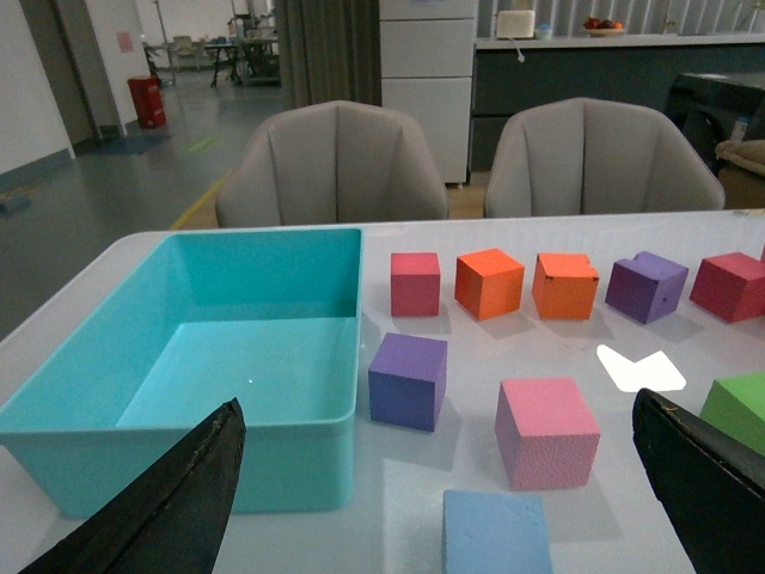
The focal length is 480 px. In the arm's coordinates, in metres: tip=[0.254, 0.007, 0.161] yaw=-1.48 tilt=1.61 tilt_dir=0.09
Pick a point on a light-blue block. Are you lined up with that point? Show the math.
Light-blue block: at (496, 533)
Where the gripper would land if lowered straight down: below the image
Error right in the image ~ 0.062 m
Error up in the image ~ 0.099 m
Image right, in the arm's axes = (cos(yaw), sin(yaw)) = (cos(-1.48), sin(-1.48)) = (0.091, -0.996)
Image up, in the arm's axes = (-sin(yaw), cos(yaw)) = (0.996, 0.091)
Move = error right * image right + error up * image up = 0.062 * (0.091, -0.996) + 0.099 * (0.996, 0.091) = (0.104, -0.053) m
Goal = tip + move = (0.254, 0.007) + (0.104, -0.053) = (0.358, -0.046) m
Distance to move = sqrt(0.104**2 + (-0.053)**2) = 0.117 m
Lined up (within 0.02 m)? 0.117 >= 0.02, so no
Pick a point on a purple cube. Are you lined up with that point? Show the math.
Purple cube: at (407, 380)
Where the gripper would land if lowered straight down: below the image
Error right in the image ~ 0.016 m
Error up in the image ~ 0.237 m
Image right, in the arm's axes = (cos(yaw), sin(yaw)) = (cos(-1.48), sin(-1.48)) = (0.091, -0.996)
Image up, in the arm's axes = (-sin(yaw), cos(yaw)) = (0.996, 0.091)
Move = error right * image right + error up * image up = 0.016 * (0.091, -0.996) + 0.237 * (0.996, 0.091) = (0.238, 0.006) m
Goal = tip + move = (0.254, 0.007) + (0.238, 0.006) = (0.492, 0.013) m
Distance to move = sqrt(0.238**2 + 0.006**2) = 0.238 m
Lined up (within 0.02 m)? 0.238 >= 0.02, so no
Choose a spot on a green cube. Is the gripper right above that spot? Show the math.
Green cube: at (740, 408)
Where the gripper would land if lowered straight down: below the image
Error right in the image ~ 0.268 m
Error up in the image ~ 0.199 m
Image right, in the arm's axes = (cos(yaw), sin(yaw)) = (cos(-1.48), sin(-1.48)) = (0.091, -0.996)
Image up, in the arm's axes = (-sin(yaw), cos(yaw)) = (0.996, 0.091)
Move = error right * image right + error up * image up = 0.268 * (0.091, -0.996) + 0.199 * (0.996, 0.091) = (0.223, -0.249) m
Goal = tip + move = (0.254, 0.007) + (0.223, -0.249) = (0.477, -0.242) m
Distance to move = sqrt(0.223**2 + (-0.249)**2) = 0.334 m
Lined up (within 0.02 m)? 0.334 >= 0.02, so no
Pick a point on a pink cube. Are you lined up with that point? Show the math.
Pink cube: at (546, 432)
Where the gripper would land if lowered straight down: below the image
Error right in the image ~ 0.113 m
Error up in the image ~ 0.174 m
Image right, in the arm's axes = (cos(yaw), sin(yaw)) = (cos(-1.48), sin(-1.48)) = (0.091, -0.996)
Image up, in the arm's axes = (-sin(yaw), cos(yaw)) = (0.996, 0.091)
Move = error right * image right + error up * image up = 0.113 * (0.091, -0.996) + 0.174 * (0.996, 0.091) = (0.184, -0.097) m
Goal = tip + move = (0.254, 0.007) + (0.184, -0.097) = (0.438, -0.090) m
Distance to move = sqrt(0.184**2 + (-0.097)**2) = 0.208 m
Lined up (within 0.02 m)? 0.208 >= 0.02, so no
